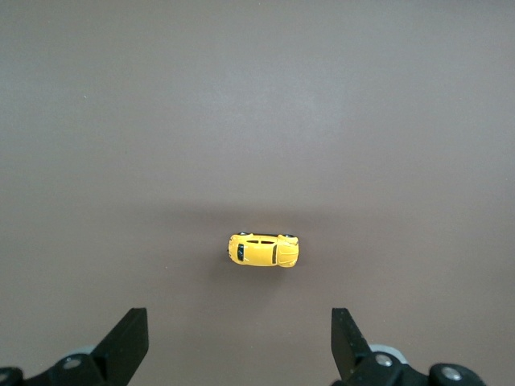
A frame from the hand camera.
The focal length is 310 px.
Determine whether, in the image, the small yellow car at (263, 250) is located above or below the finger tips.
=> above
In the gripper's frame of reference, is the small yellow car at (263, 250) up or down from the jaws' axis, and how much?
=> 1.6 in down
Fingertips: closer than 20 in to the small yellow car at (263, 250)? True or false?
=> true
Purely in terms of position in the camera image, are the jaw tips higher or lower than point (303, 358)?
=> higher
